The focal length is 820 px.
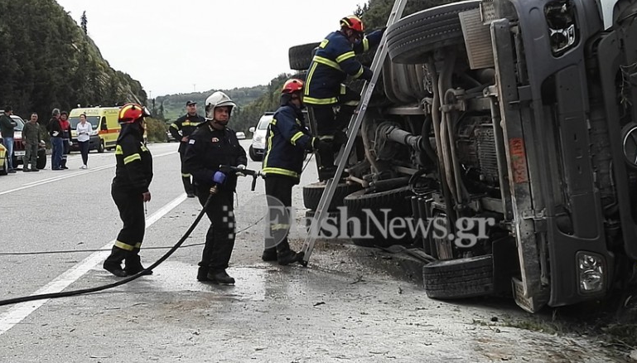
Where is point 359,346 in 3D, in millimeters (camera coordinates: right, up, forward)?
(246, -982, 4889)

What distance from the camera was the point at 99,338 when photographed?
512 centimetres

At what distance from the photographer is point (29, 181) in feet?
56.3

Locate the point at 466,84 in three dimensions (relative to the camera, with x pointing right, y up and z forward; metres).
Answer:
(1.07, 0.70, 5.94)

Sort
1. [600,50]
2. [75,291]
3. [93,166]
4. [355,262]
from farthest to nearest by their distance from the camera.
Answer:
[93,166]
[355,262]
[75,291]
[600,50]

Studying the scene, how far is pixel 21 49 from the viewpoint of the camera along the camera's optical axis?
1676 inches

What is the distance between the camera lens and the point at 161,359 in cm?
467

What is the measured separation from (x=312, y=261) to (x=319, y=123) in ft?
4.43

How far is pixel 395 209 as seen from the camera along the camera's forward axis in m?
7.91

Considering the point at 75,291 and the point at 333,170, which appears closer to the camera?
the point at 75,291

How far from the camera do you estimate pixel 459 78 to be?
5983mm

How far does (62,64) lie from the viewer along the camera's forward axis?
152 ft

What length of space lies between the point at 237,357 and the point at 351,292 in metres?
2.04

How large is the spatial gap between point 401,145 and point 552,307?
3.08m

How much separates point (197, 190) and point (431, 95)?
2235 millimetres

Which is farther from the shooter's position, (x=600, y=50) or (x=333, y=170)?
(x=333, y=170)

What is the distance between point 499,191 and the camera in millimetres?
5778

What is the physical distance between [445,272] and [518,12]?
1943 millimetres

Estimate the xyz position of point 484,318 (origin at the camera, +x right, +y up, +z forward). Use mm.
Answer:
(1119, -921, 5532)

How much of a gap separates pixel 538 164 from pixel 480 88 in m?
0.90

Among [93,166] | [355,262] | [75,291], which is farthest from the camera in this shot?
[93,166]

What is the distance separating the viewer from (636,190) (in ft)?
15.7

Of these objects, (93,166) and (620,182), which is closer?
(620,182)
